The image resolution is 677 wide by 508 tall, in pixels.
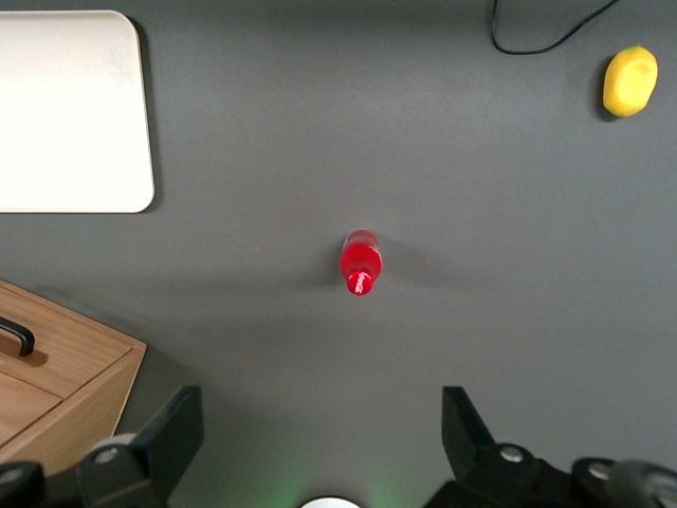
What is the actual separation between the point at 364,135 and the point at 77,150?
16.35 inches

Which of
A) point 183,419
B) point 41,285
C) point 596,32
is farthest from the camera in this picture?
point 41,285

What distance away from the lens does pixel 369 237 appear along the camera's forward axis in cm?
56.0

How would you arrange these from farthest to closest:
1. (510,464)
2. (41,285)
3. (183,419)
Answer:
1. (41,285)
2. (183,419)
3. (510,464)

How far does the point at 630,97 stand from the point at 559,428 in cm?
50.5

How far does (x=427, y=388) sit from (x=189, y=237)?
44.0 cm

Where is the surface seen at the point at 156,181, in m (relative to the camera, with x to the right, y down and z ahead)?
(-0.274, -0.107, 0.594)

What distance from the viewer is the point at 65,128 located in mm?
579

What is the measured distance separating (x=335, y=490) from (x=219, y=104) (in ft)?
2.142

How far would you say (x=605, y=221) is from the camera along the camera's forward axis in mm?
585

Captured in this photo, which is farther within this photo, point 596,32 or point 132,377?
point 132,377

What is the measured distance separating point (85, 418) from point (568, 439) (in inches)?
28.63

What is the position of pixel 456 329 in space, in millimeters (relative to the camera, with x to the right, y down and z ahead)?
(174, 116, 628)

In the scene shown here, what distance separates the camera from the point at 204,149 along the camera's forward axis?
58.2 cm

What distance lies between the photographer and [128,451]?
10.7cm

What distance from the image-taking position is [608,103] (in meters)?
0.530

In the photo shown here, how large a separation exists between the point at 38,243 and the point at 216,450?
17.23 inches

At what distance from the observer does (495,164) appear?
0.573 meters

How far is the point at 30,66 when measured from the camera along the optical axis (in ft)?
1.844

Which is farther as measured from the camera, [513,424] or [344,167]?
[513,424]

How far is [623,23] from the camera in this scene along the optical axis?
528 mm

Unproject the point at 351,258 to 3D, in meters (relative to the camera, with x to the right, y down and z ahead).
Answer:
(0.009, 0.005, 0.468)

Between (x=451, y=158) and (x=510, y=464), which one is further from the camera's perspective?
(x=451, y=158)
